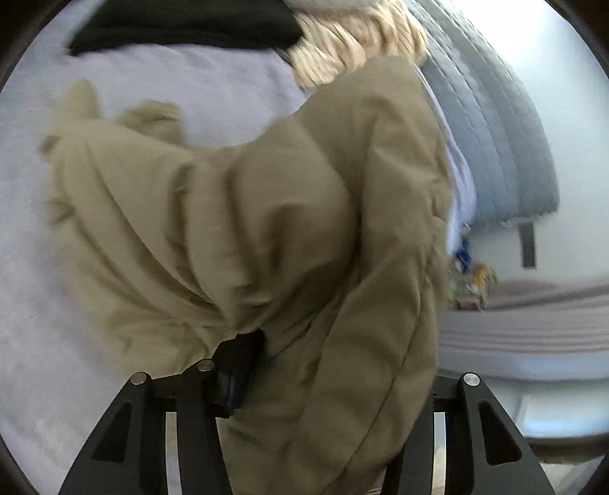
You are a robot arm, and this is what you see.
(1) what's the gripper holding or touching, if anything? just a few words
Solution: a bunched-up piece of khaki fabric
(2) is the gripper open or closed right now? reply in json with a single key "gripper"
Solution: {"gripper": "open"}
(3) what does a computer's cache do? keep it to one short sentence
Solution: it keeps recently or often used data close by so it can be fetched faster.
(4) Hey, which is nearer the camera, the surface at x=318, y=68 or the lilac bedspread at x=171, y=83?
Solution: the lilac bedspread at x=171, y=83
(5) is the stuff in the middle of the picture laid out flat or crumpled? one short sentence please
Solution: it's crumpled, with lots of folds and creases.
